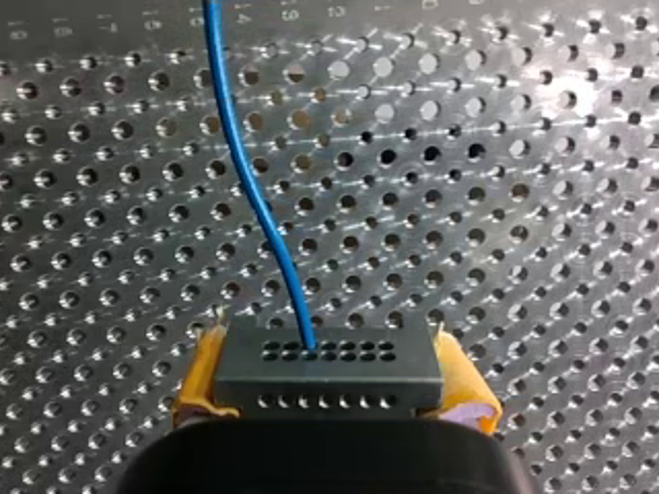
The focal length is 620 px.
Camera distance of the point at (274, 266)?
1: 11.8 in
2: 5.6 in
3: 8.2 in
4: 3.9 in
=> 1: 11.8 in
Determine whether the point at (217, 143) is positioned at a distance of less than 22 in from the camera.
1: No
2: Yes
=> 2: Yes
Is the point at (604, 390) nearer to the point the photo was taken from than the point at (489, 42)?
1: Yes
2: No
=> 2: No
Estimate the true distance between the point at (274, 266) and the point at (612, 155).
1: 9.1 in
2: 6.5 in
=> 2: 6.5 in
